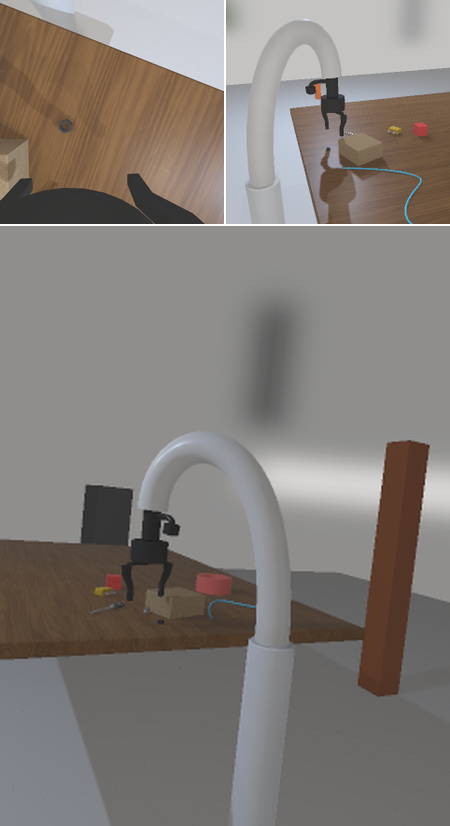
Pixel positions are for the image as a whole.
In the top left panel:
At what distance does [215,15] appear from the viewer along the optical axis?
80.6 centimetres

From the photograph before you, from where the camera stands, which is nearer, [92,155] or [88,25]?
[92,155]

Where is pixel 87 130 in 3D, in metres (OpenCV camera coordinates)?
(-0.026, 0.020, 0.199)

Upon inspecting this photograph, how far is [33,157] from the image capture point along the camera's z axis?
19.6cm

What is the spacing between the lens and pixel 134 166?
0.208 meters

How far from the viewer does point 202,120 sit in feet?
0.688

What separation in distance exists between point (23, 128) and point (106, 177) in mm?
103

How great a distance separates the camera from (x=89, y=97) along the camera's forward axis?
0.195 m

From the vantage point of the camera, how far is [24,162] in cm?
18.2

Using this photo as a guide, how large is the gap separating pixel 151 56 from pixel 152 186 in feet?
2.206

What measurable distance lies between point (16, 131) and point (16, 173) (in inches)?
1.83

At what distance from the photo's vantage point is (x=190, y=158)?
0.213 meters

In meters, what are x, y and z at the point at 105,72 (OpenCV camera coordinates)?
(-0.007, -0.040, 0.194)

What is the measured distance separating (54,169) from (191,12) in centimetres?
84.5

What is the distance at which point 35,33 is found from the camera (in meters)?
0.183

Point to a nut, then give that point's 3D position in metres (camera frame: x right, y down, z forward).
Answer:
(63, 130), at (-0.049, 0.019, 0.191)

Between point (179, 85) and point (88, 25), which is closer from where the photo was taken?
point (179, 85)

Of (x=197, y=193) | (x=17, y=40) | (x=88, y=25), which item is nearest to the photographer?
(x=17, y=40)
